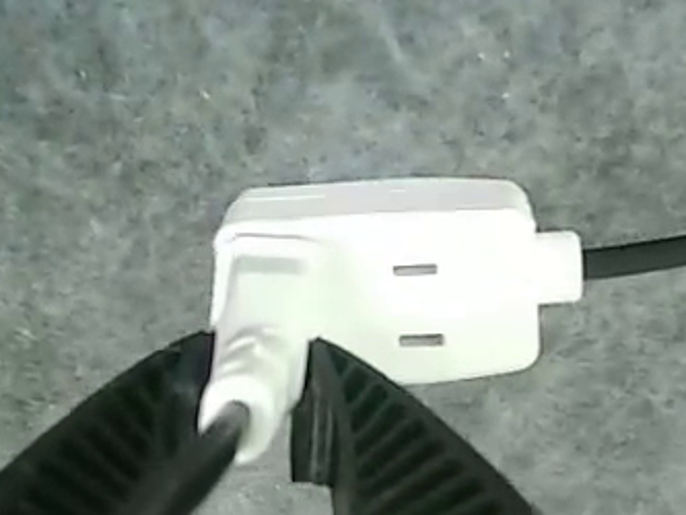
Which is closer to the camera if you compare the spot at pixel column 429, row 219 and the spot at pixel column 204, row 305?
the spot at pixel column 429, row 219
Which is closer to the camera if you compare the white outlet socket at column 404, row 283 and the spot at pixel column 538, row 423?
the white outlet socket at column 404, row 283
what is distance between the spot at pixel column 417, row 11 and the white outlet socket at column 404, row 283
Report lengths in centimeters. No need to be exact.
4 centimetres
